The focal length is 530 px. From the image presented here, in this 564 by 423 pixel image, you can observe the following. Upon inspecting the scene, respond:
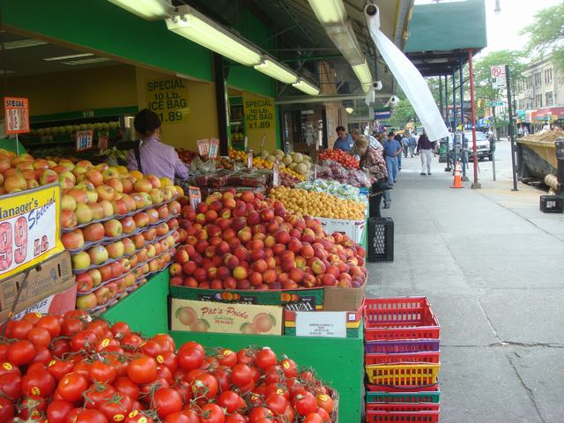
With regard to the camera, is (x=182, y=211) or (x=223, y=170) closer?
(x=182, y=211)

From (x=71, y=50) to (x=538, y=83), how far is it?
262 feet

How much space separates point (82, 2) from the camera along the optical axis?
5.57 m

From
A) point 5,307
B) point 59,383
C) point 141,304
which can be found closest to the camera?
point 59,383

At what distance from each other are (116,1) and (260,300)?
7.58 ft

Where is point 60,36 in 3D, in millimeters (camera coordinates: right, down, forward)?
(-2176, -1718, 5188)

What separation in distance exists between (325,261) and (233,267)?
27.6 inches

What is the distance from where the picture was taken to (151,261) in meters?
3.63

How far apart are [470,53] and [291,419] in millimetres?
16233

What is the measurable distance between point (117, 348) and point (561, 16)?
47275mm

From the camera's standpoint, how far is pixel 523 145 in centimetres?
1727

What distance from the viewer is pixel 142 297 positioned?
3402 millimetres

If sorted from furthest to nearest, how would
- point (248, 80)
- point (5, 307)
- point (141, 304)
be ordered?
point (248, 80)
point (141, 304)
point (5, 307)

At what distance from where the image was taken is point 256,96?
45.4ft

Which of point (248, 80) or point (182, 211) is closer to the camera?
point (182, 211)

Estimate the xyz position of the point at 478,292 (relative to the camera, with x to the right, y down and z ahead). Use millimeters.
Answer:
(2436, 1002, 6562)

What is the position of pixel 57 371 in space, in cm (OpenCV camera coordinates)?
(-79, 56, 186)

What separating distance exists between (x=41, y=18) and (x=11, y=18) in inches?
17.4

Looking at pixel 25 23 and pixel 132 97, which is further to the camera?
pixel 132 97

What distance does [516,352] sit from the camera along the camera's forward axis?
15.8 ft

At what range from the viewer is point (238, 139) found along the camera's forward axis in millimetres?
13742

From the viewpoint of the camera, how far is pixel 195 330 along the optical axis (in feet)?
12.3

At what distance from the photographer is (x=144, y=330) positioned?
3.42 m
